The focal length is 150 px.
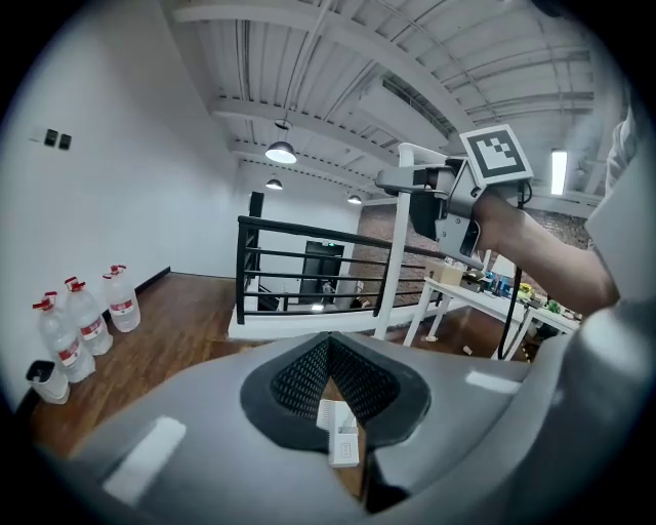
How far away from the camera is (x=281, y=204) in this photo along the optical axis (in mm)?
5511

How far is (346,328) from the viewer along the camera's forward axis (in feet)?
4.967

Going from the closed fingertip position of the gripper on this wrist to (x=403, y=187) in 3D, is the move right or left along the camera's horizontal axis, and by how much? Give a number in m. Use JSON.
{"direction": "right", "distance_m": 0.091}

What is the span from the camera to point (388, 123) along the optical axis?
171.1 centimetres

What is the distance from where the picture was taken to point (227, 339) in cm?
104.4

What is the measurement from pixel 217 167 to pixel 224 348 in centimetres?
384.9

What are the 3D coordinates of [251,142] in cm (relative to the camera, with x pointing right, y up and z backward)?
(-212.6, 318.8, -341.4)

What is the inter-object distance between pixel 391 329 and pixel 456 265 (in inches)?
48.00

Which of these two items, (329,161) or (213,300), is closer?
(213,300)

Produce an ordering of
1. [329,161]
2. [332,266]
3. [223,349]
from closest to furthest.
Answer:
[223,349], [329,161], [332,266]

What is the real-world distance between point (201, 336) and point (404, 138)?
353.7cm

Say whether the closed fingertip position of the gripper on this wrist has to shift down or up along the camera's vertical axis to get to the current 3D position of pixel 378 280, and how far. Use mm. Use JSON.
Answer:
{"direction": "down", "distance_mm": 190}

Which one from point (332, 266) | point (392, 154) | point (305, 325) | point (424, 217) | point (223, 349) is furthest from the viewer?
point (332, 266)

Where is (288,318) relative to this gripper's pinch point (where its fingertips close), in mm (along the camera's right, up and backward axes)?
(-399, -535, -1305)

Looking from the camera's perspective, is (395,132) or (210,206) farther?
(210,206)

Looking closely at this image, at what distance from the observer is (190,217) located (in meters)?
2.183

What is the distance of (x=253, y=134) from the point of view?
9.995 feet

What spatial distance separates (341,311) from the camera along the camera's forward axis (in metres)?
1.526

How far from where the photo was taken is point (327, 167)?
4466mm

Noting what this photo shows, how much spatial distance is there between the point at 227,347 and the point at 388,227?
5829mm

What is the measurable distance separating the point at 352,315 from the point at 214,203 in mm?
4029

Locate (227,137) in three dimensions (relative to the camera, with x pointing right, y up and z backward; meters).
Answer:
(-2.478, 2.918, -2.794)

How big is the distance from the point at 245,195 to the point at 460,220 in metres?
6.279

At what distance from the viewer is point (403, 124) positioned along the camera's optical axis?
1.647 metres

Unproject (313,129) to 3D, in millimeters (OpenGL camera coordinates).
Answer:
(-288, 2330, -2338)

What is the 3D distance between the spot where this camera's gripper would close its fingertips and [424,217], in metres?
0.205

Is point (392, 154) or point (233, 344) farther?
point (392, 154)
